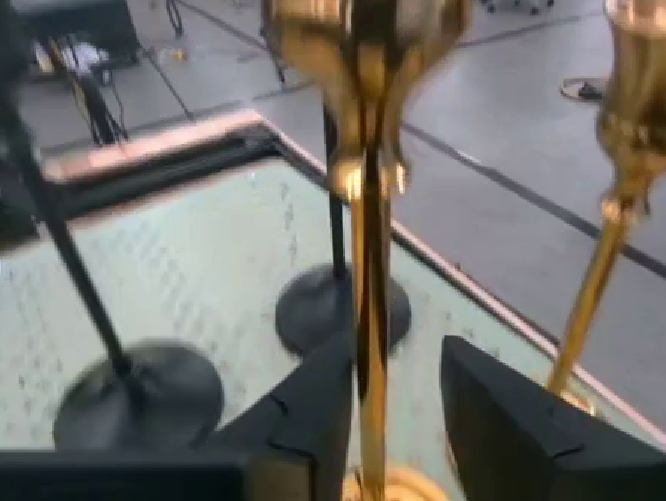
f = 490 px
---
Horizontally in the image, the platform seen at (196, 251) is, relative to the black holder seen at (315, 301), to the left.
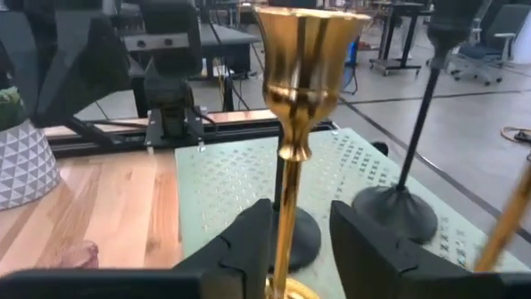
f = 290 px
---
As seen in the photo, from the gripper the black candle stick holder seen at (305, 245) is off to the right.
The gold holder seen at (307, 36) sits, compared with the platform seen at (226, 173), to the right in the photo.
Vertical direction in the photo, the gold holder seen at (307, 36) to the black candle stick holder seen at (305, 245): down.
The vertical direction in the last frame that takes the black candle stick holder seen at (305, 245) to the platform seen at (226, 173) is up.
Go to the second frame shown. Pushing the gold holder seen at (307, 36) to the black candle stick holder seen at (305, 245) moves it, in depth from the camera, farther
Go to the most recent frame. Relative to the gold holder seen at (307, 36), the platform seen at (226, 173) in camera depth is farther.
